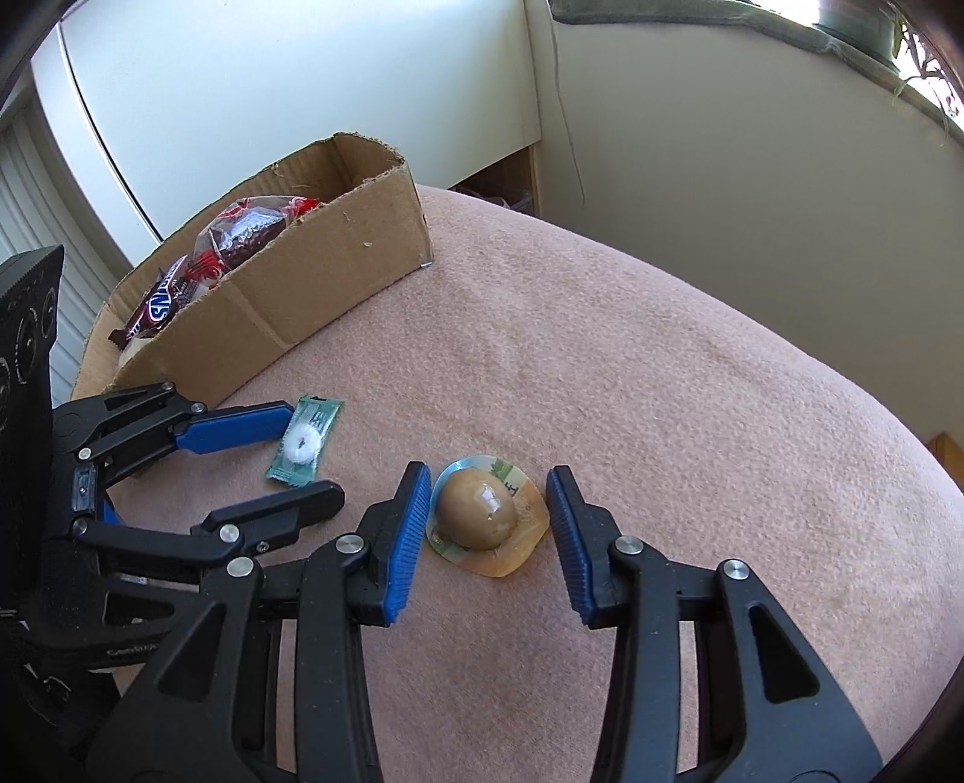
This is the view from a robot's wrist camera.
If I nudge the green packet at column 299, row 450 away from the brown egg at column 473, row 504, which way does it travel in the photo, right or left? left
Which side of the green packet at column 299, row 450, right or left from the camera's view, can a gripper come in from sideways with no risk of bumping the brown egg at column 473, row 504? left
